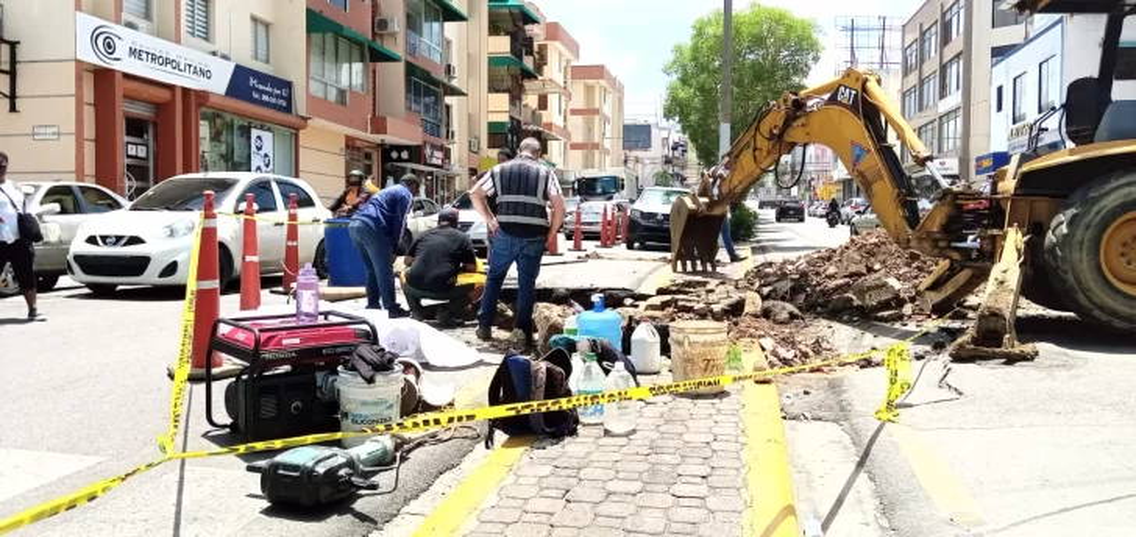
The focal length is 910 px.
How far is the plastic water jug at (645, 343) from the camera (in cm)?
641.8
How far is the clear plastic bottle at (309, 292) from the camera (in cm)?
507.6
